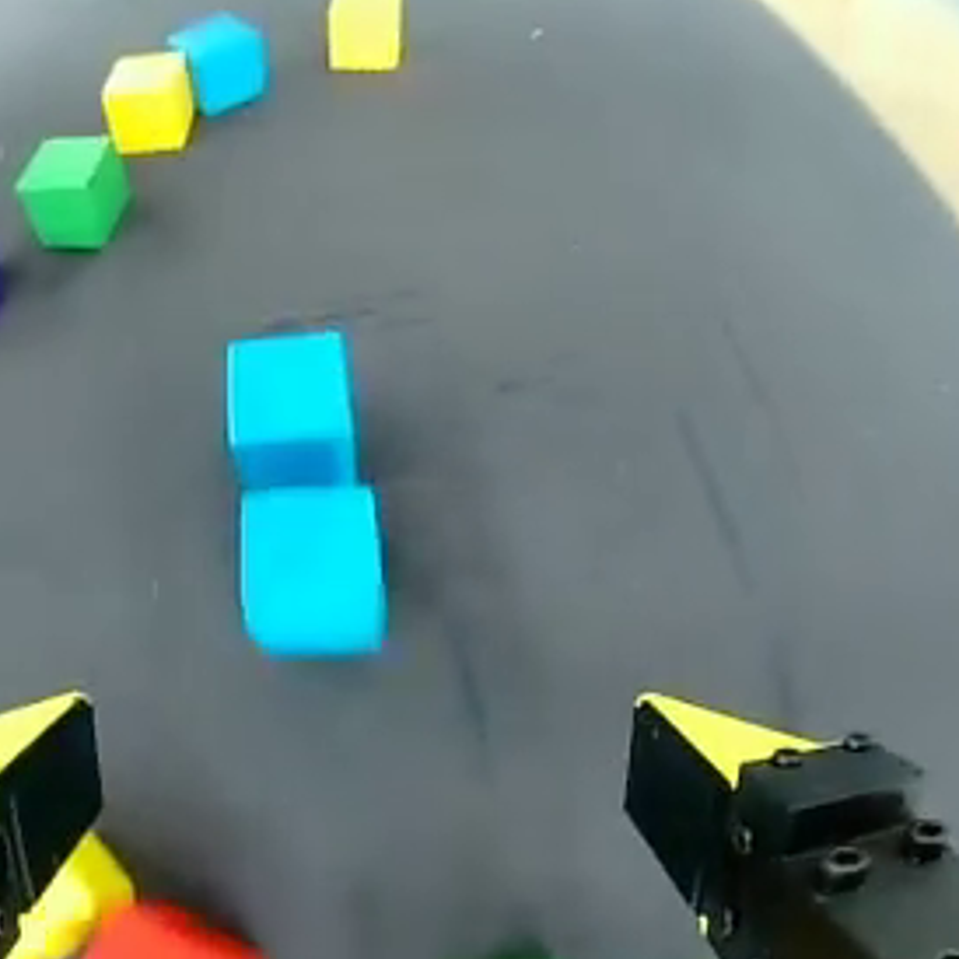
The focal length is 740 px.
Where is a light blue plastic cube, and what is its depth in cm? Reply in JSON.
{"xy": [309, 540], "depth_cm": 15.9}
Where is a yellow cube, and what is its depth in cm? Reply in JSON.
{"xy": [145, 89], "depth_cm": 25.5}
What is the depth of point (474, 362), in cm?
22.3
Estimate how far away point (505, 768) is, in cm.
16.1
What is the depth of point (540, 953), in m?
0.14
